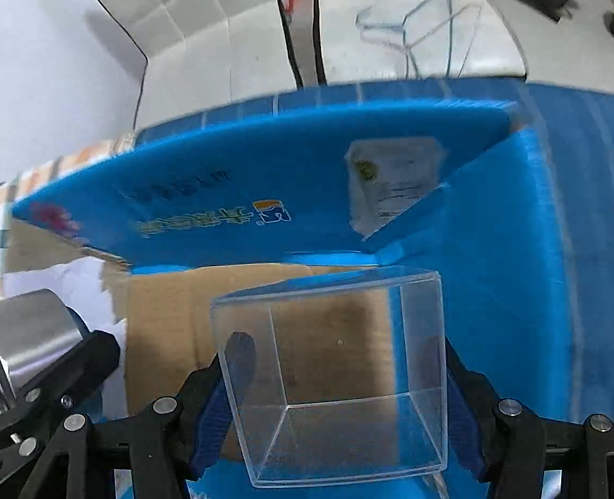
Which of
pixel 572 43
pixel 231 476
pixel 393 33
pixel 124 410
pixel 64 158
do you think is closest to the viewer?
pixel 231 476

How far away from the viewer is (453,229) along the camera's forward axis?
14.2 cm

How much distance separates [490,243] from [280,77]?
2.046ft

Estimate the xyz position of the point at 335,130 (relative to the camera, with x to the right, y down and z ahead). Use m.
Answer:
(0.011, -0.046, 0.123)

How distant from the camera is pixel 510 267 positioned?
0.355 ft

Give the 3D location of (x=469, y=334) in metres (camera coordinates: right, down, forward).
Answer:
(0.073, 0.039, 0.133)

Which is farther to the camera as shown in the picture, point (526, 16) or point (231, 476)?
point (526, 16)

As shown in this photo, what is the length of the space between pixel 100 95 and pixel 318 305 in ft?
3.252

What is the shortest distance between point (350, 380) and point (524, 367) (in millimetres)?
127

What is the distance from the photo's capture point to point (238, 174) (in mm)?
153

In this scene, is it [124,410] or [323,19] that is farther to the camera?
[323,19]

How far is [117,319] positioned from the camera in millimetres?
258

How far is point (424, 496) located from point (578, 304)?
0.167m

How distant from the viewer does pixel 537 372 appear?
0.092 meters

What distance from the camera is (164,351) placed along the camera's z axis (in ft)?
0.823

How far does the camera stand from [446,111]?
0.106 meters

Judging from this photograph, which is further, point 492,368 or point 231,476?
point 231,476

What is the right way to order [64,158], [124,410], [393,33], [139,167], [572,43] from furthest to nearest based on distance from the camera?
[572,43]
[393,33]
[64,158]
[124,410]
[139,167]

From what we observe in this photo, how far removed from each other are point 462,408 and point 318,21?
77.4 centimetres

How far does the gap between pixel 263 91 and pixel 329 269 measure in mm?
539

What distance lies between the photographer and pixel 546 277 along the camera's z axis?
9.1 cm

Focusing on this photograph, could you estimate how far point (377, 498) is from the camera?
167mm

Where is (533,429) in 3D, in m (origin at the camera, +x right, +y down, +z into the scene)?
(0.052, 0.043, 0.056)
